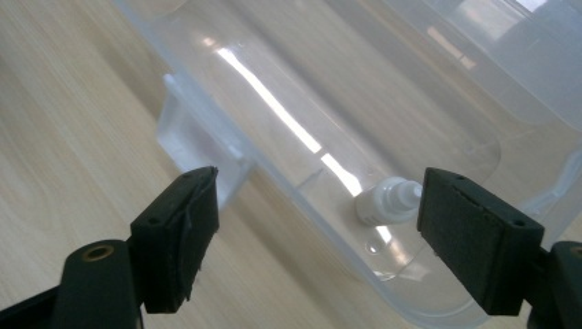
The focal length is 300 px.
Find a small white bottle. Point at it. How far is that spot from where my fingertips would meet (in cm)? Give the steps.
Where the fingertips would meet: pixel (314, 181), depth ≈ 11.2 cm
Small white bottle: pixel (389, 200), depth ≈ 18.3 cm
Forward = object depth - fingertip depth = 18.3 - 11.2 = 7.1 cm
Right of the fingertips ≈ 5.2 cm
Down from the fingertips ≈ 1.6 cm
Straight-line distance = √(forward² + right² + down²) = √(7.1² + 5.2² + 1.6²) = 8.9 cm
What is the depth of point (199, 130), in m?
0.180
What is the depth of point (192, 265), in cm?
7.8
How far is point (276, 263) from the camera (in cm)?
23.0
